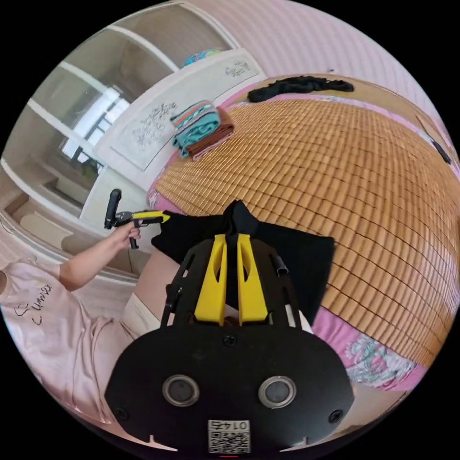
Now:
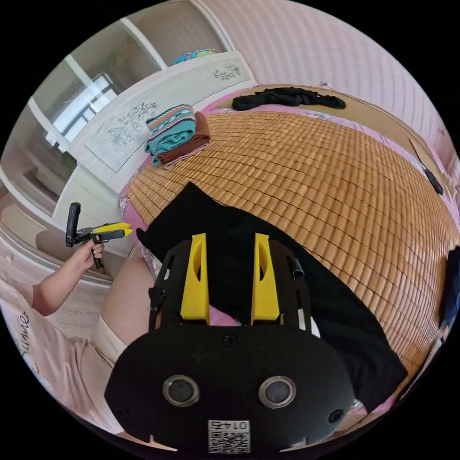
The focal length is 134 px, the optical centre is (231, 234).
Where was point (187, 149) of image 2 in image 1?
[213, 139]
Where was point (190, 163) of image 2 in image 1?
[218, 152]
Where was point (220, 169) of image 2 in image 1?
[247, 152]
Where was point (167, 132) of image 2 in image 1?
[193, 125]
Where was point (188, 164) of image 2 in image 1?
[215, 153]
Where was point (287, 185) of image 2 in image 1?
[313, 157]
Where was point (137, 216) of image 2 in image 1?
[170, 205]
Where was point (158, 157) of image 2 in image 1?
[186, 149]
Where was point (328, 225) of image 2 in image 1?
[355, 187]
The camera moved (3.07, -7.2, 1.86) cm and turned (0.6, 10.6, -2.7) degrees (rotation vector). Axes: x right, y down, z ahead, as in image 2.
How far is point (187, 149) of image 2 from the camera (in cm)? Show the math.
Same point in image 1: (213, 139)
Lens distortion: too large to triangulate
Estimated depth ≈ 49.4 cm
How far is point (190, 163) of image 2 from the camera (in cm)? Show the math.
Same point in image 1: (218, 152)
Lens distortion: too large to triangulate
Estimated depth ≈ 50.1 cm
